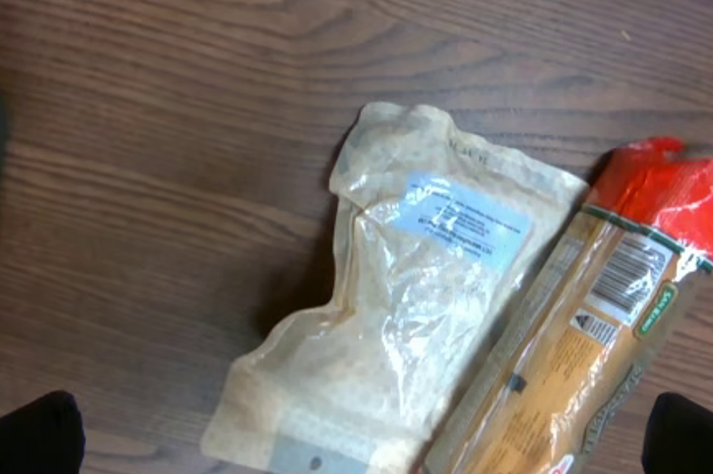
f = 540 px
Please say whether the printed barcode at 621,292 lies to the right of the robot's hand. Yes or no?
Yes.
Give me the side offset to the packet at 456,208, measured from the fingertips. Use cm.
right 5.4
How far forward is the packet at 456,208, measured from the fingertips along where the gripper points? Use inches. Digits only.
7.6
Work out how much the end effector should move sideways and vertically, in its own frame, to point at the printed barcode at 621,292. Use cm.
right 13.6 / down 7.3
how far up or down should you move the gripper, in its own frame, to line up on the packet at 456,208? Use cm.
down 4.0
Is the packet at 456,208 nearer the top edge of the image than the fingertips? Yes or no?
Yes.
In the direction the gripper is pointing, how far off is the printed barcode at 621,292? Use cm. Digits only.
16.0
